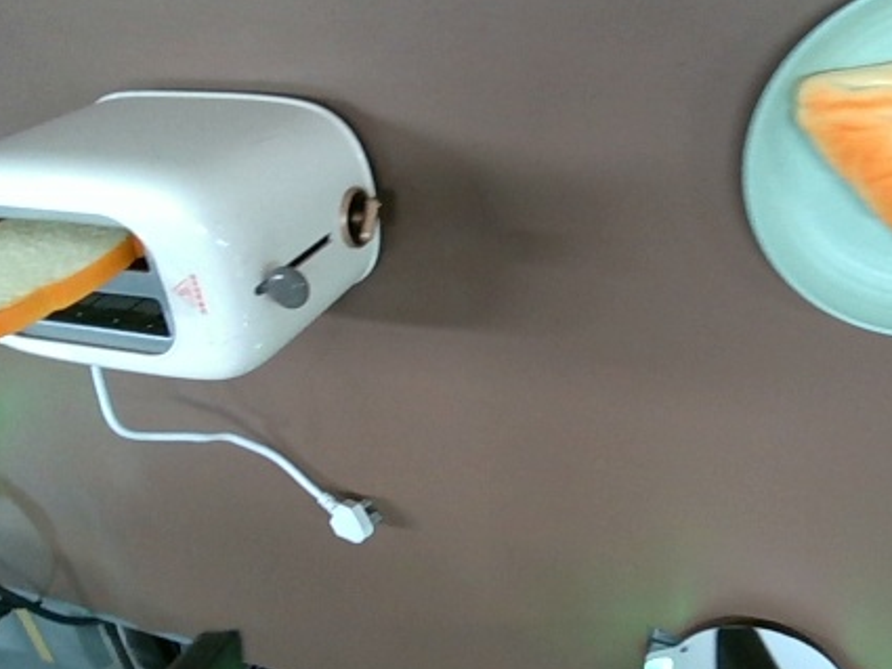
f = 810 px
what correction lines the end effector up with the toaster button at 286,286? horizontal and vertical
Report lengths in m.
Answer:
Adjust 0.126 m to the left and 0.049 m up.
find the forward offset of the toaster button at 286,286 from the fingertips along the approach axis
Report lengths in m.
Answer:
0.283 m forward.
